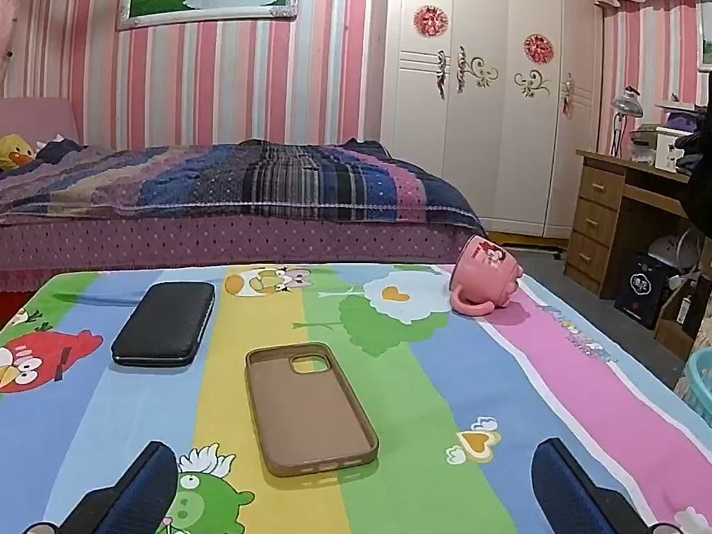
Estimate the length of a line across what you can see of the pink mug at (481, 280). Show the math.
True size ≈ 7.6 cm
Edges: (454, 267), (511, 295)
Size in the image = √((511 - 454)² + (295 - 267)²) = 64 px
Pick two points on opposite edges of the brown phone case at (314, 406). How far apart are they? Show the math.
True size ≈ 8.1 cm
Edges: (252, 418), (358, 398)
Size in the image = √((358 - 252)² + (418 - 398)²) = 108 px
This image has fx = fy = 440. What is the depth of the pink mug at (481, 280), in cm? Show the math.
Depth = focal length × true size / size in the image = 440 × 7.6 / 64 = 52.2 cm
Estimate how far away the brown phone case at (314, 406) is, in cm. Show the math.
Depth = focal length × true size / size in the image = 440 × 8.1 / 108 = 33.0 cm
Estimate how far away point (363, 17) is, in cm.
255.7
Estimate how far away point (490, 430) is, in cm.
30.9
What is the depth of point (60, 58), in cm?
224.7
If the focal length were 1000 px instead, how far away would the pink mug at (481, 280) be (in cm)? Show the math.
Depth = focal length × true size / size in the image = 1000 × 7.6 / 64 = 118.8 cm
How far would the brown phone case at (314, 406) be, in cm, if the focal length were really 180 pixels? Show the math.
Depth = focal length × true size / size in the image = 180 × 8.1 / 108 = 13.5 cm
